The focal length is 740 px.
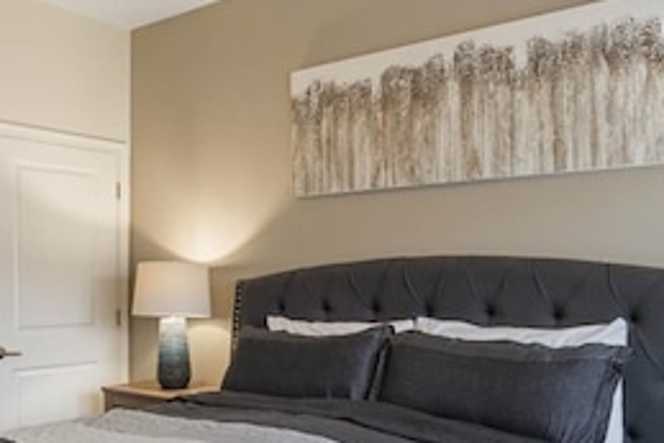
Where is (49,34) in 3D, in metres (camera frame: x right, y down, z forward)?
(-1.58, -1.03, 4.12)

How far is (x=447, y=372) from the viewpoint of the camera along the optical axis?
99.4 inches

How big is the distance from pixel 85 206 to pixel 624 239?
9.47 ft

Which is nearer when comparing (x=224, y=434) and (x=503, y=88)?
(x=224, y=434)

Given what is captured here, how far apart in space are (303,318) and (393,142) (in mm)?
899

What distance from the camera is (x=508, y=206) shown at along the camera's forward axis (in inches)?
121

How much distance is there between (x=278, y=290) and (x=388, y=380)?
102cm

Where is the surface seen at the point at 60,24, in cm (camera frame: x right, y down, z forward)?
(-154, -110, 418)

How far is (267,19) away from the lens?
3.91 m

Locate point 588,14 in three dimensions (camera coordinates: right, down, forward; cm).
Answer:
(94, -76, 291)

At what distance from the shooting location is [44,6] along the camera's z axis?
13.4ft

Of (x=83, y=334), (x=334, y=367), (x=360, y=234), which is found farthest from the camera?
(x=83, y=334)

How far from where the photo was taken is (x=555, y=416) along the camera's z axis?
2.26 meters

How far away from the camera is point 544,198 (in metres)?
3.00

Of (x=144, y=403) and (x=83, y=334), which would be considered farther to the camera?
(x=83, y=334)

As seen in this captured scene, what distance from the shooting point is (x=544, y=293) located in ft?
9.19

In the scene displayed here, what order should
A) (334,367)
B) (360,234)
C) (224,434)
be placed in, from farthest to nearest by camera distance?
(360,234) → (334,367) → (224,434)

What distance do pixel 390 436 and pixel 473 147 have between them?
4.49ft

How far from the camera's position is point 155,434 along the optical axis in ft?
7.74

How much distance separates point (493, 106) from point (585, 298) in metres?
0.88

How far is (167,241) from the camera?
428 cm

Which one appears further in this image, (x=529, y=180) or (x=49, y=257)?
(x=49, y=257)

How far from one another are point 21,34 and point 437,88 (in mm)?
2278
